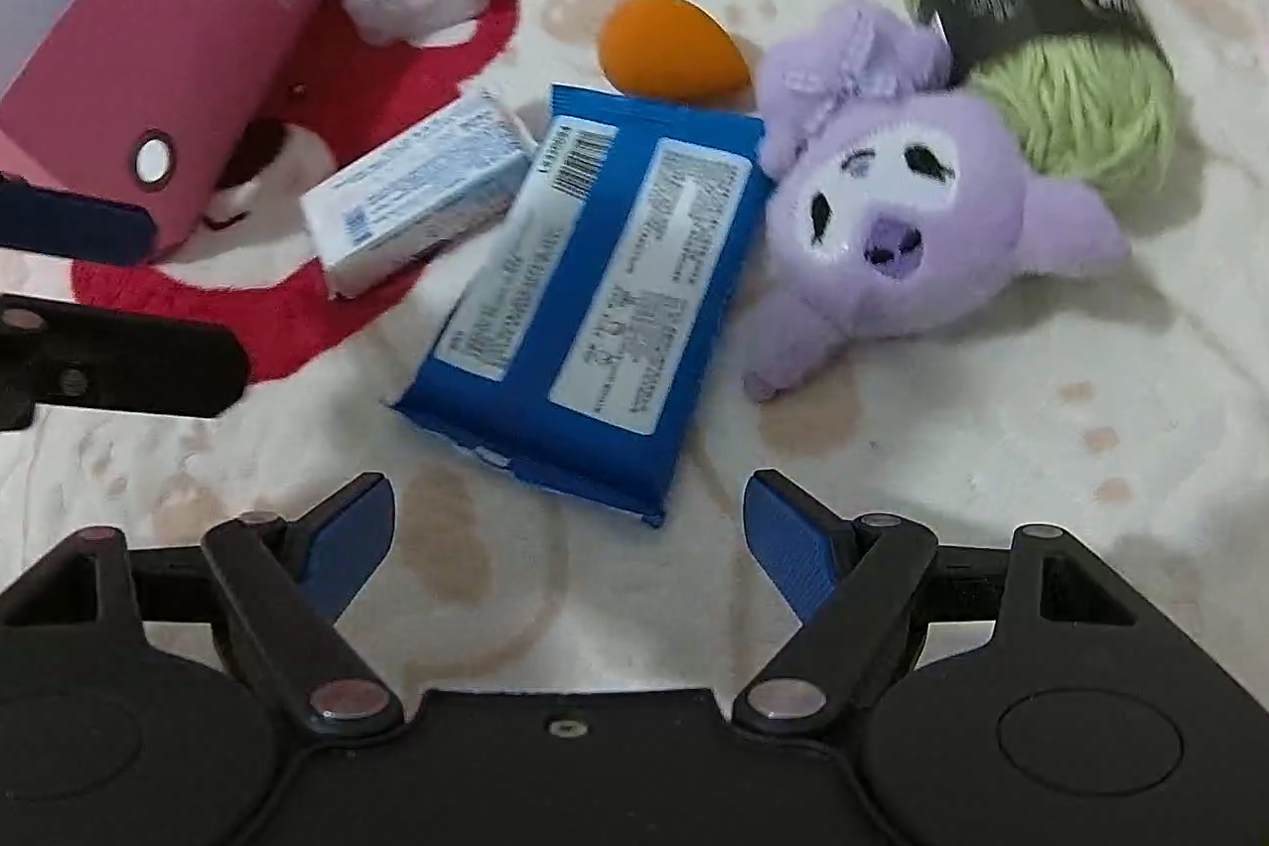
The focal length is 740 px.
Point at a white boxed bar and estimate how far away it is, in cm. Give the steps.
Location: (417, 197)
Edges: (315, 255), (526, 129)
Span in the image = √((526 − 315)² + (255 − 129)²) = 246 px
Real span ≈ 8.3 cm
Depth = focal length × real span / span in the image = 740 × 8.3 / 246 = 25.0 cm
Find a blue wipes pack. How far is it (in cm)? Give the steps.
Location: (592, 290)
Edges: (494, 252), (722, 327)
Span in the image = √((722 − 494)² + (327 − 252)²) = 240 px
Real span ≈ 7.1 cm
Depth = focal length × real span / span in the image = 740 × 7.1 / 240 = 21.9 cm
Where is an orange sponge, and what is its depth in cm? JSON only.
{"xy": [669, 46], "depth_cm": 22.3}
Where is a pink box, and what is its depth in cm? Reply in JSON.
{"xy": [110, 27], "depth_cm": 22.0}
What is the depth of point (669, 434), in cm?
18.6
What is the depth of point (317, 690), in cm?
5.7
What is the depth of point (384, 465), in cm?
21.0
